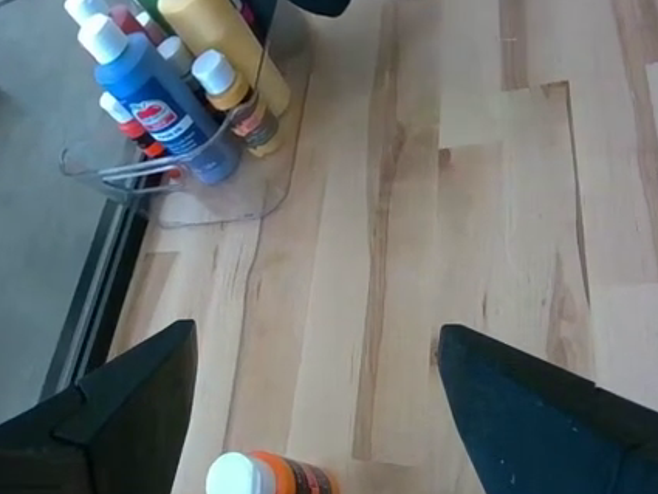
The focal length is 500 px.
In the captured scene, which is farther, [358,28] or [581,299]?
[358,28]

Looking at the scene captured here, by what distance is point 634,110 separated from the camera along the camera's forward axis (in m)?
0.340

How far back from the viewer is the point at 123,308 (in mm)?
430

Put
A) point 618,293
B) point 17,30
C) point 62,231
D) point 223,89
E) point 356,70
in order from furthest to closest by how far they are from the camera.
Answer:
point 17,30 → point 62,231 → point 356,70 → point 223,89 → point 618,293

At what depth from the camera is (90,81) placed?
230.8cm

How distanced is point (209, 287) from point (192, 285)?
1.8cm

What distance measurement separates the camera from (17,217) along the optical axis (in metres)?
2.039

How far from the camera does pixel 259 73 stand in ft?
1.287

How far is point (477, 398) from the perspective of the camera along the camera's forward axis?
0.093 metres

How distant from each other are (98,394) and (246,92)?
363 millimetres

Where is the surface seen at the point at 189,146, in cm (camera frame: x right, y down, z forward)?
(-11.4, -8.2, 39.9)

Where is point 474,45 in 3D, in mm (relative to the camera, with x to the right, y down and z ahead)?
(114, -160, 415)

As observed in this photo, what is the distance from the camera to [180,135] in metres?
0.391

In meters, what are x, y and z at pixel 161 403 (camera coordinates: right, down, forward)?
(-0.028, 0.026, 0.080)

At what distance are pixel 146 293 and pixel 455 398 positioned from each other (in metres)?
0.377

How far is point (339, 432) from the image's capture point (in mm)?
314

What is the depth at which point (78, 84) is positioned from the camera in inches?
92.05

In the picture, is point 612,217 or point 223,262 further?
point 223,262

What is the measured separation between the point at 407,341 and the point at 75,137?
224.3 centimetres

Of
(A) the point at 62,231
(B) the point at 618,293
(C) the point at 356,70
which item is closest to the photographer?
(B) the point at 618,293

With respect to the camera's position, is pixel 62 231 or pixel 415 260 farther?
pixel 62 231

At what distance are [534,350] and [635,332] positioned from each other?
1.96 inches
